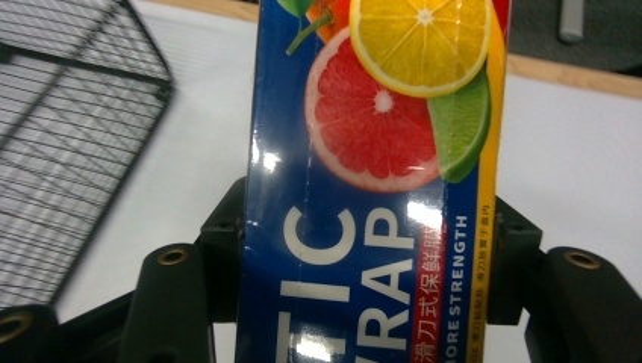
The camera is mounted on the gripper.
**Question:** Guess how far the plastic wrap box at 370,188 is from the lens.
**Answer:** It's roughly 59 mm from the lens.

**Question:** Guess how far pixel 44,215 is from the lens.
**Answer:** It's roughly 267 mm from the lens.

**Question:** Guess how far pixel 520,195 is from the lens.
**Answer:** It's roughly 271 mm from the lens.

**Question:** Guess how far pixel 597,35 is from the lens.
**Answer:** It's roughly 1171 mm from the lens.

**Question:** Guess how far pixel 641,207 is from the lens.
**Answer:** It's roughly 265 mm from the lens.

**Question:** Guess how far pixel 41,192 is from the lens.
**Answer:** It's roughly 275 mm from the lens.

